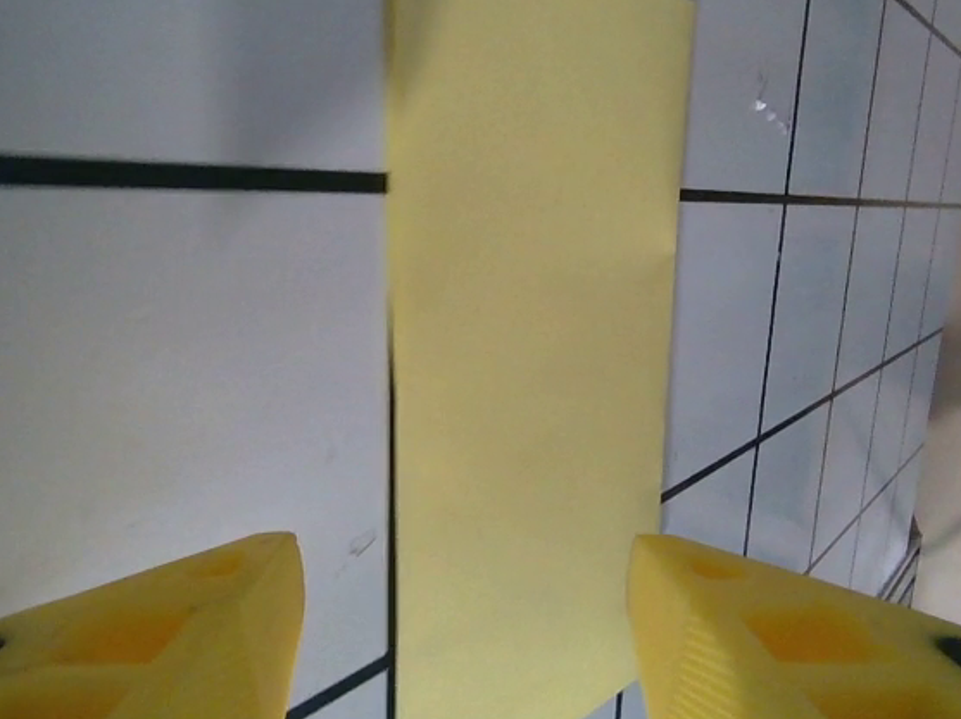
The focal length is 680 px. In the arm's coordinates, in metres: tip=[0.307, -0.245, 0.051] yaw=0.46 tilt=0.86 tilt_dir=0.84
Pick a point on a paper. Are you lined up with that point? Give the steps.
Paper: pixel (525, 314)
Going straight down, the gripper lands at: (293, 481)
Gap right in the image: about 0.063 m
Gap up in the image: about 0.022 m
Image right, in the arm's axes = (cos(yaw), sin(yaw)) = (cos(0.46), sin(0.46)) = (0.896, 0.444)
Image up, in the arm's axes = (-sin(yaw), cos(yaw)) = (-0.444, 0.896)
Move = gap right * image right + gap up * image up = 0.063 * (0.896, 0.444) + 0.022 * (-0.444, 0.896) = (0.047, 0.048) m
New position = tip + move = (0.307, -0.245) + (0.047, 0.048) = (0.354, -0.197) m
Distance to move = sqrt(0.047^2 + 0.048^2) = 0.067 m
Lined up (within 0.02 m)? 0.067 >= 0.02, so no
